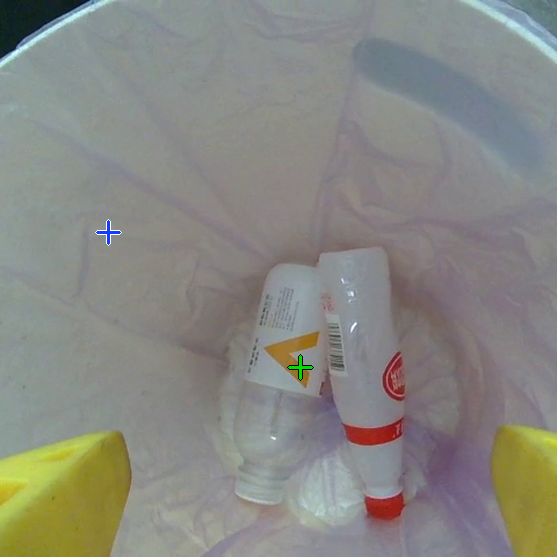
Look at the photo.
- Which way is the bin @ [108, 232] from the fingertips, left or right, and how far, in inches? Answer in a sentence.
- With respect to the gripper tips, the lateral displacement of the bin @ [108, 232] is 4.4 in to the left.
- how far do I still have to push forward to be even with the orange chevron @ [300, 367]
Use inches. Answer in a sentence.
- In the gripper's forward direction, the gap from the tips to the orange chevron @ [300, 367] measures 8.5 in.
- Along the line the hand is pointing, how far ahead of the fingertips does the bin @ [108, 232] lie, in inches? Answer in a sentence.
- Along the gripper's pointing direction, the bin @ [108, 232] lies ahead of the fingertips by 6.7 in.
